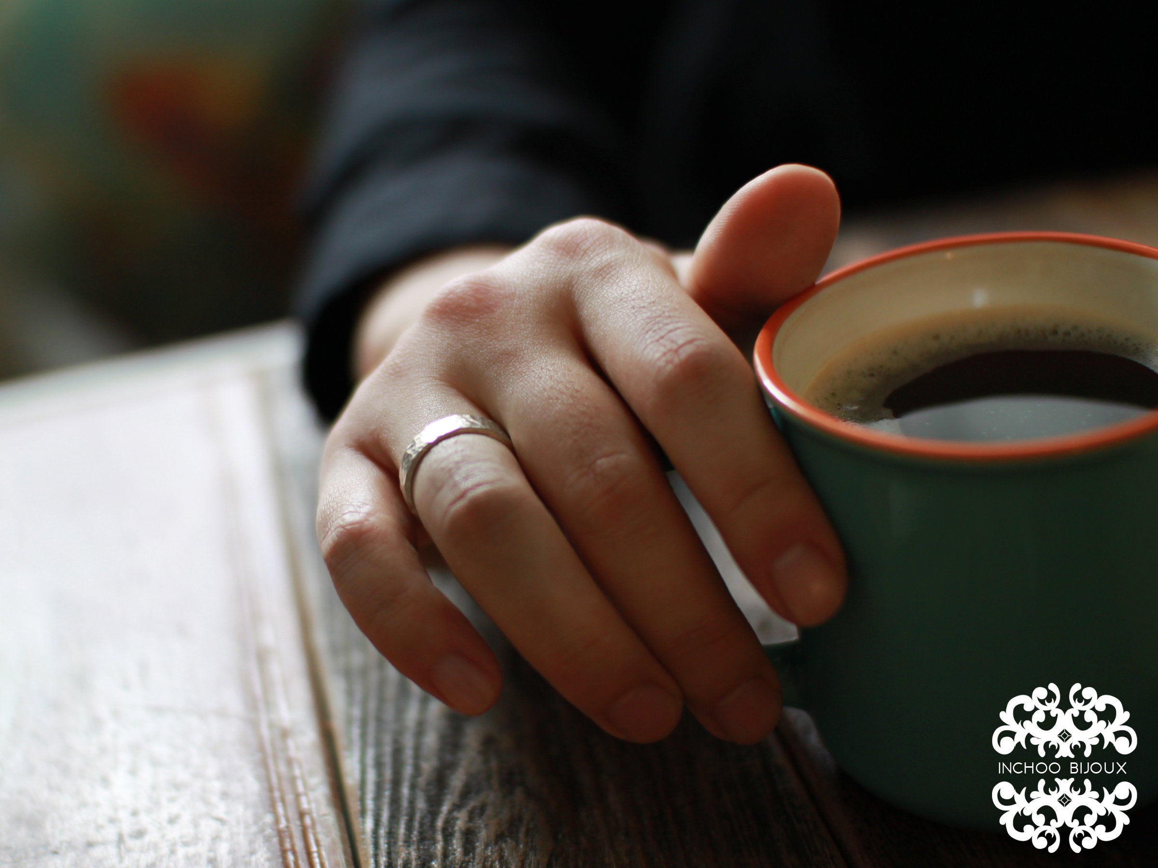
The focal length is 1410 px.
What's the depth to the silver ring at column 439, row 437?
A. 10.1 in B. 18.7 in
A
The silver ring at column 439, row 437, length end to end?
0.7 in
